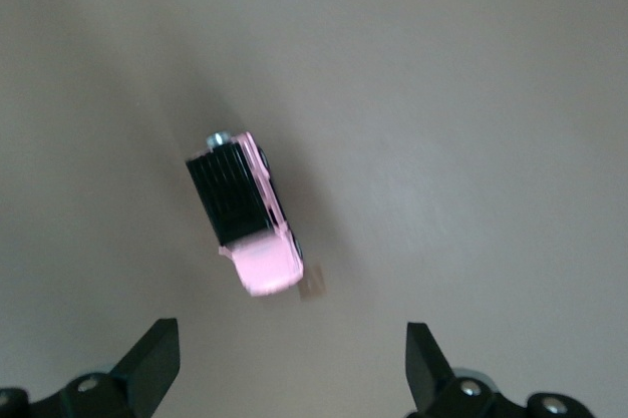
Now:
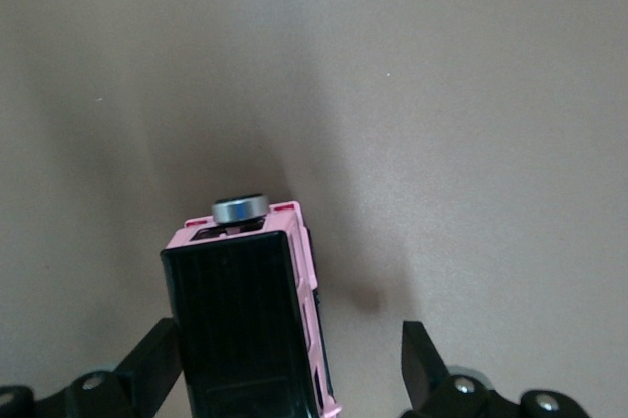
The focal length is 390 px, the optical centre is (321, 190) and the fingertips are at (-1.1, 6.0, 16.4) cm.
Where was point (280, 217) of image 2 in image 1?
[237, 138]
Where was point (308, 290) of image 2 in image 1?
[261, 174]
